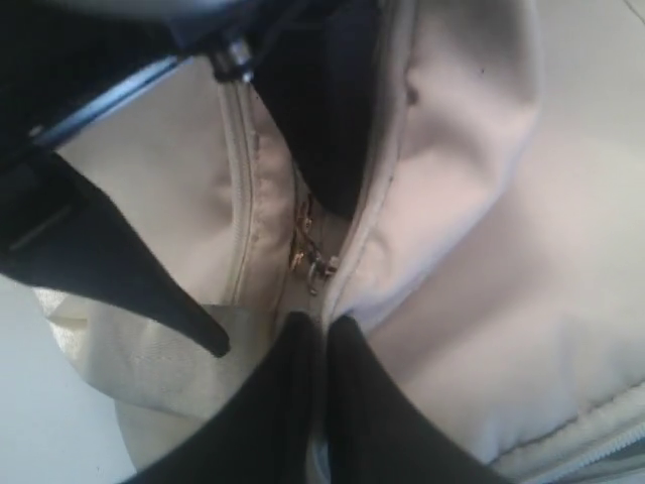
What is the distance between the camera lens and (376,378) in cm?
8.8

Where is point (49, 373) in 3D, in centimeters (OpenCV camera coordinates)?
(-14.9, 8.4, 27.6)

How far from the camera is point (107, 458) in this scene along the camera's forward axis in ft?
0.926

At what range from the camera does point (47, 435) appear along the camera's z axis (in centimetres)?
27.6

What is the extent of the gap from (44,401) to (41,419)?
10mm

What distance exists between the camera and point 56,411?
0.910 ft

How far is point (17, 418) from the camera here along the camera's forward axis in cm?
27.3

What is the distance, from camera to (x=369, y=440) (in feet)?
0.230

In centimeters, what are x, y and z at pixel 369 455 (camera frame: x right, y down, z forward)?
(0.6, 3.1, 6.6)

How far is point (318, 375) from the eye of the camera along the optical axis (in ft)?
0.350

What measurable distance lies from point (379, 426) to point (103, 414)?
0.259 meters

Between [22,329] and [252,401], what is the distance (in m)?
0.248

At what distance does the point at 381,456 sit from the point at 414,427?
10 mm

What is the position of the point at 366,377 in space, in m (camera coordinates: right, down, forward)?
(0.008, 0.028, 0.088)

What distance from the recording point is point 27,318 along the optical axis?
0.896 feet

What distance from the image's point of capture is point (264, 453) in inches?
2.58
